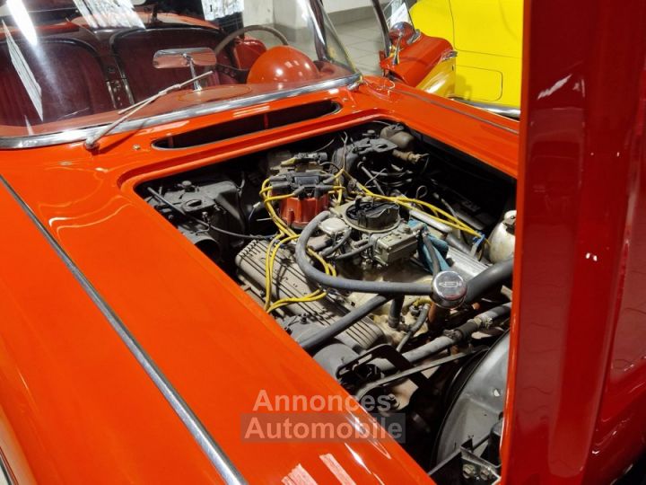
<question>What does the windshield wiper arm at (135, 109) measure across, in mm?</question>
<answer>about 24 mm</answer>
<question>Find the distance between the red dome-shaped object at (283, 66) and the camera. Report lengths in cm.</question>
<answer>about 264.2 cm</answer>
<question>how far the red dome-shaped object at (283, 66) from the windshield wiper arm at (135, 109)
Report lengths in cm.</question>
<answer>about 65.4 cm</answer>
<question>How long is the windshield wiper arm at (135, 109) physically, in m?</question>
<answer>about 0.432 m</answer>
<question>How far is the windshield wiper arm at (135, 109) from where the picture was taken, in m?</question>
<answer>about 2.210 m</answer>
